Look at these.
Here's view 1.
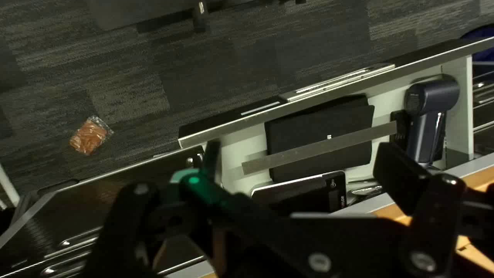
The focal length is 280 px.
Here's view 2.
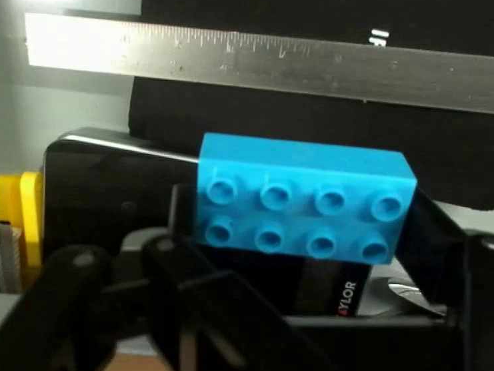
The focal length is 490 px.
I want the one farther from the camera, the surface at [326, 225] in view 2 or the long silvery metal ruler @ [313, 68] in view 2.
long silvery metal ruler @ [313, 68] in view 2
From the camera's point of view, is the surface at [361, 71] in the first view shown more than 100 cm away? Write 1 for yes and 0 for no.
0
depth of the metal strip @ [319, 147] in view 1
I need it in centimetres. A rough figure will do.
53
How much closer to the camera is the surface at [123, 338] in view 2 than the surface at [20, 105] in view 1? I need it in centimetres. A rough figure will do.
105
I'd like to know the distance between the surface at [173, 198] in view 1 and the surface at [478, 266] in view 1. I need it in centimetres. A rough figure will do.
10
